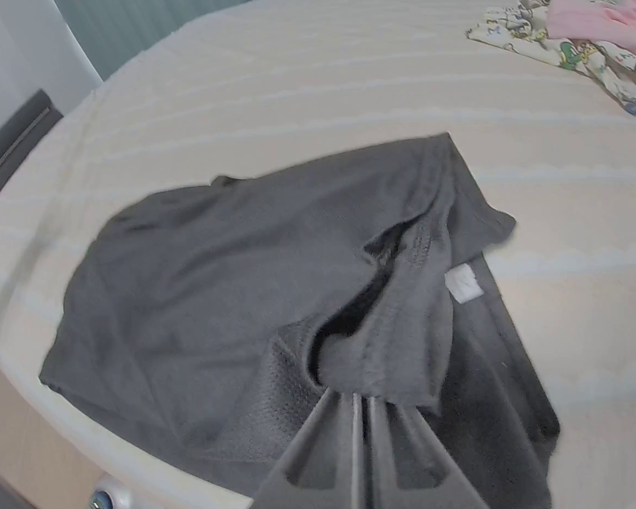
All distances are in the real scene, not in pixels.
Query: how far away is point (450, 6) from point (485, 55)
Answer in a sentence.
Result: Point (485, 55) and point (450, 6) sit about 28.6 cm from each other.
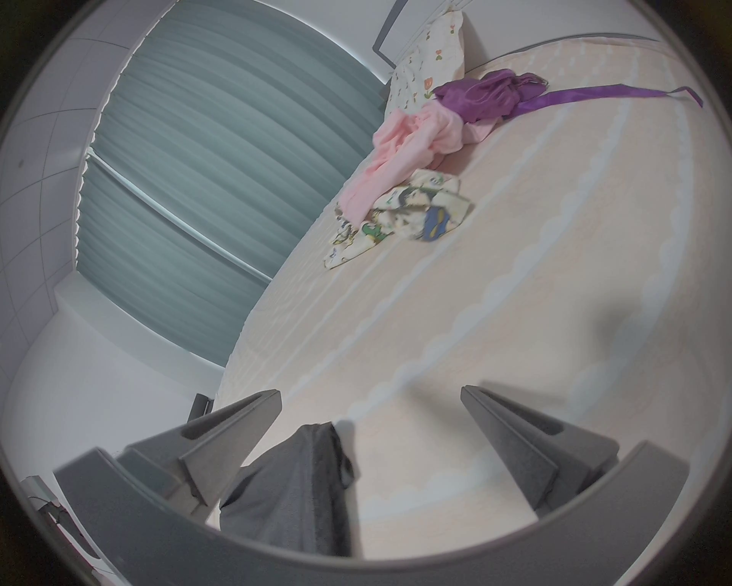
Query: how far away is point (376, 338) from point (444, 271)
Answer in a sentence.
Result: Point (444, 271) and point (376, 338) sit about 8.6 cm from each other.
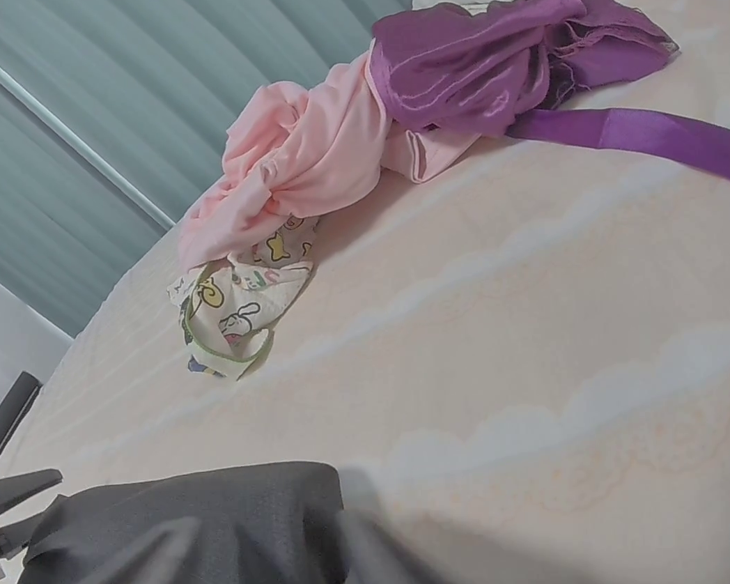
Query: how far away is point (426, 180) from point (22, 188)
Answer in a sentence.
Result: Point (22, 188) and point (426, 180) sit about 231.2 cm from each other.
